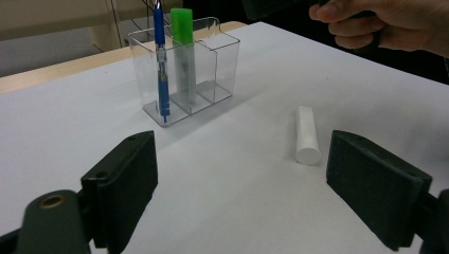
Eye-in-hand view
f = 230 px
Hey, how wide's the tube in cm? 2.2 cm
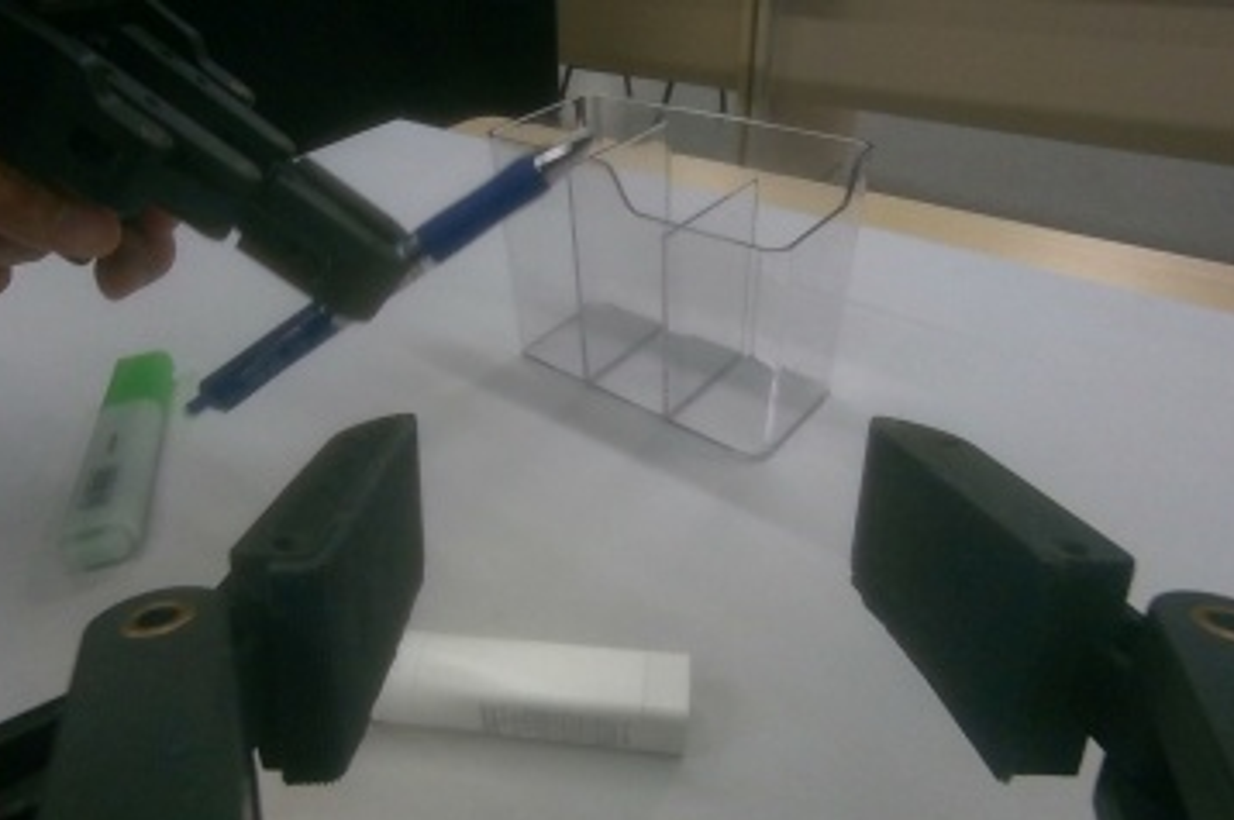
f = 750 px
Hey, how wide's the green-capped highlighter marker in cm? 2.7 cm
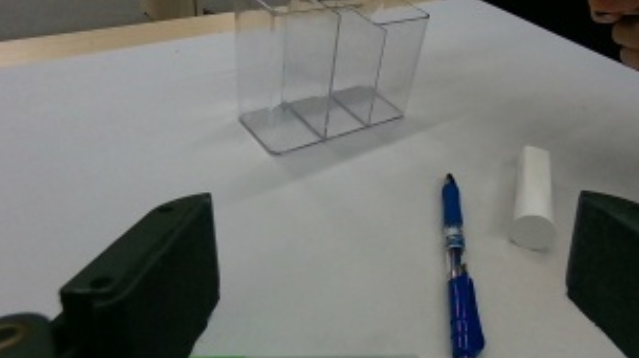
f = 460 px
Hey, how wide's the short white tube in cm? 2.2 cm
